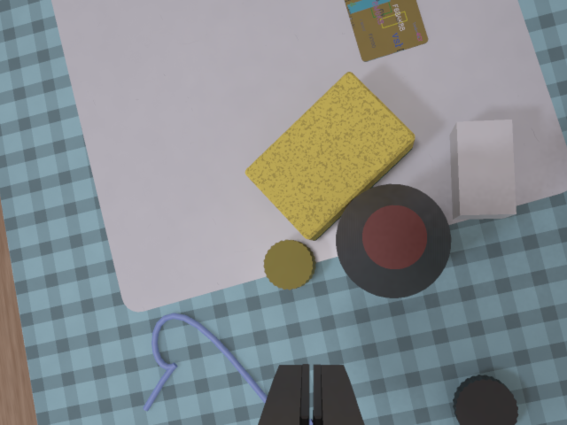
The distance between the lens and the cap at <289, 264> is 42 centimeters.
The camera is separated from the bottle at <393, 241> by 26 centimeters.
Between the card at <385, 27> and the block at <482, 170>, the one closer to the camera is the block.
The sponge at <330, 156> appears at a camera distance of 41 centimeters.
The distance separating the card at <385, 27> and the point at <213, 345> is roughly 29 centimeters.
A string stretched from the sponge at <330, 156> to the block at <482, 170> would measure 11 centimeters.
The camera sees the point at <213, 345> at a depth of 45 centimeters.
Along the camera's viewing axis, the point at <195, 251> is 46 centimeters out.
